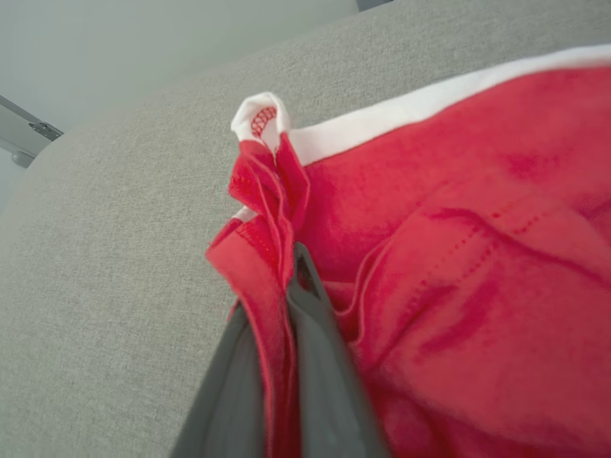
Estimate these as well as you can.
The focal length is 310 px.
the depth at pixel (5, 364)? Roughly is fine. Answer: 9 in
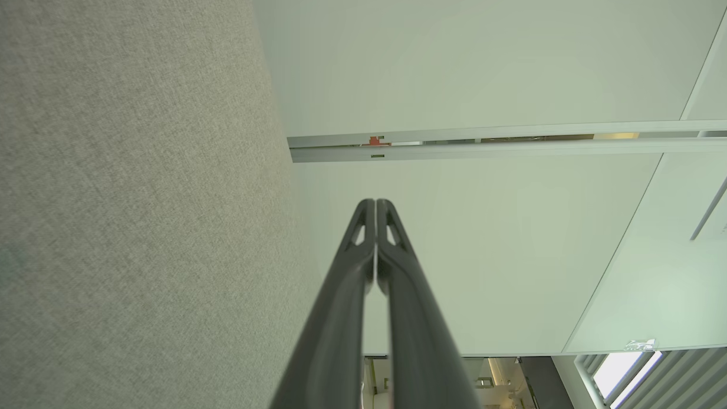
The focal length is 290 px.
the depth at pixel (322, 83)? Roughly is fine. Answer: 26 in
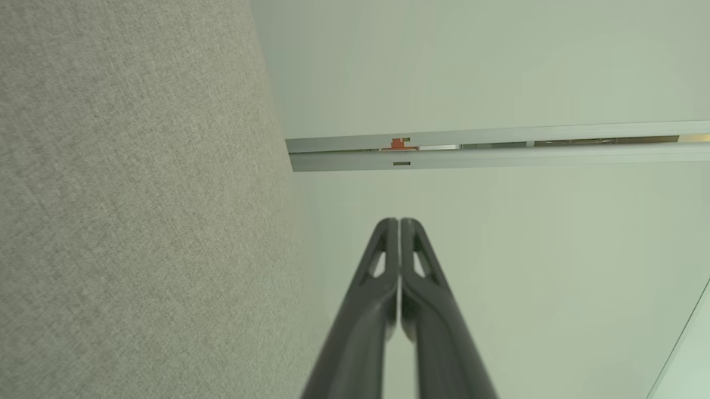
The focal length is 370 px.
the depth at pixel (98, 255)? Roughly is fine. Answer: 7 in
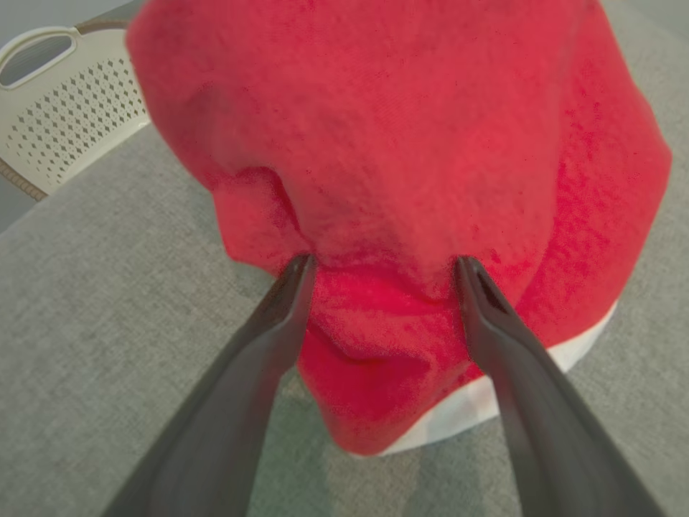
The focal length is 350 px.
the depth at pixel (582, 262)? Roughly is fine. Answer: 4 in
